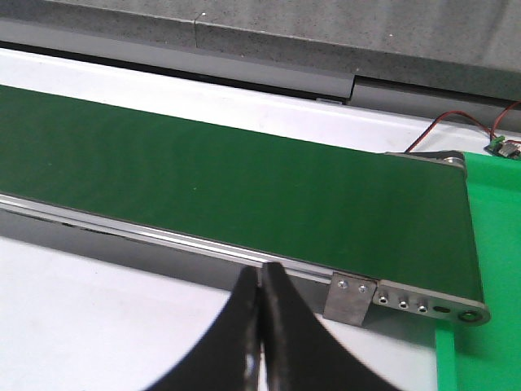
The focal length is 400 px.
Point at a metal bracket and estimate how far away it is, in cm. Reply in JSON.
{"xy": [352, 292], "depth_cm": 31.5}
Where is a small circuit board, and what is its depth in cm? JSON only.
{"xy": [501, 148], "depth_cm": 51.0}
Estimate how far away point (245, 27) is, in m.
0.538
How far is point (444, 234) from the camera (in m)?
0.334
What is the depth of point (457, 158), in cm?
40.2
